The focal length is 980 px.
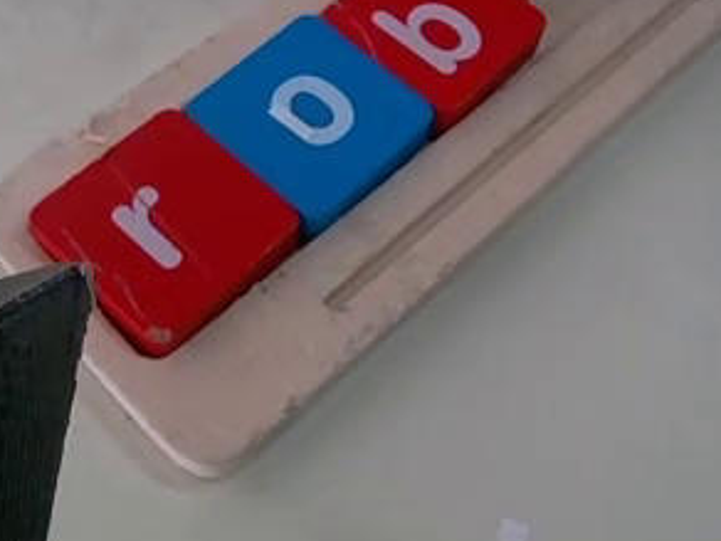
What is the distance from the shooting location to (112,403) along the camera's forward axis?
0.478 ft

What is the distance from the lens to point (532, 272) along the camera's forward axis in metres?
0.17

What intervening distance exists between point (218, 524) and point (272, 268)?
0.04m

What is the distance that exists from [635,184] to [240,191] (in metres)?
0.07

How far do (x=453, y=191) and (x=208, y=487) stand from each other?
0.208ft

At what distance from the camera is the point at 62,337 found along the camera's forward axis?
0.305 feet

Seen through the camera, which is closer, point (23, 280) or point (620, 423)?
point (23, 280)

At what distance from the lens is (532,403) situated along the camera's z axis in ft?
0.51

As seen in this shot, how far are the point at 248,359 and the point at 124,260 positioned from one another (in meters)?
0.02

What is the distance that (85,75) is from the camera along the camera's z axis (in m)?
0.17

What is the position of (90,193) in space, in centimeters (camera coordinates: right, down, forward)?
(-4.2, -1.2, 15.1)

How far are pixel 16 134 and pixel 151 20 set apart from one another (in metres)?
0.03

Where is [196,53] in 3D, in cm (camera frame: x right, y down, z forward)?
(-3.0, -3.9, 17.3)

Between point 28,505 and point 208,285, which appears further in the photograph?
point 208,285

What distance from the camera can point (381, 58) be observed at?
0.17 meters

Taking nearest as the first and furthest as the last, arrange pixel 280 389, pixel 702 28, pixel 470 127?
pixel 280 389
pixel 470 127
pixel 702 28

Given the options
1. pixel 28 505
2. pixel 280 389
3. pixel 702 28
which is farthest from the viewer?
pixel 702 28

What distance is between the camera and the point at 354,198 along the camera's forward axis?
15.9 cm

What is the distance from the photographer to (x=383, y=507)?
144 millimetres

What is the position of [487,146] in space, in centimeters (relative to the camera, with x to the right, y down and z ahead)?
(2.2, -2.2, 17.1)

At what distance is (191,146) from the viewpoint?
0.515ft

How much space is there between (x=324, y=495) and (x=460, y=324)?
1.40 inches
